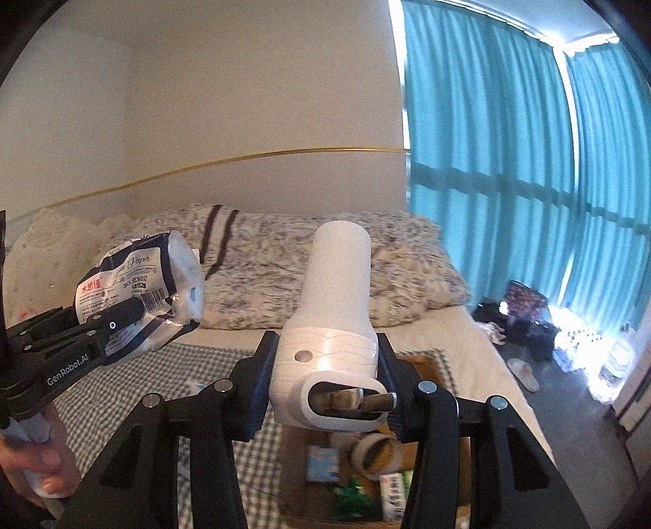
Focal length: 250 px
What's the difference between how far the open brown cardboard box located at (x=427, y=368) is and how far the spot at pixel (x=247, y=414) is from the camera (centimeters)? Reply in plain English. Something like 31.8 centimetres.
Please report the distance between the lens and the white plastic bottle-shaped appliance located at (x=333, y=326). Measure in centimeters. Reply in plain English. Around 9.3 centimetres.
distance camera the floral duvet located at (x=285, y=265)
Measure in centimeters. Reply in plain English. Roughly 100.1 centimetres from the viewpoint.
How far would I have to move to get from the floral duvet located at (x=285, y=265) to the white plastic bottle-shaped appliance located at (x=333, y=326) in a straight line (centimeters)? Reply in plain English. It comes to 92.4 centimetres.
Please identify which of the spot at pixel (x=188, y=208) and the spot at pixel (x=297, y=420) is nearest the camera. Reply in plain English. The closer one is the spot at pixel (x=297, y=420).
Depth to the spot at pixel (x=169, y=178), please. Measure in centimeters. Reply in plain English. The spot at pixel (x=169, y=178) sits about 140.4 centimetres away.
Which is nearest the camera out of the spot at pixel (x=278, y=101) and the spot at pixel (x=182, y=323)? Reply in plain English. Pretty sure it's the spot at pixel (x=182, y=323).
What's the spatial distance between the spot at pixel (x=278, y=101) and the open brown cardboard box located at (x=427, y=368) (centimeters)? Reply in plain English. That's roughly 150.6 centimetres.
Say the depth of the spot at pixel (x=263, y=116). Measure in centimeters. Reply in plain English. 125.0 centimetres from the camera.
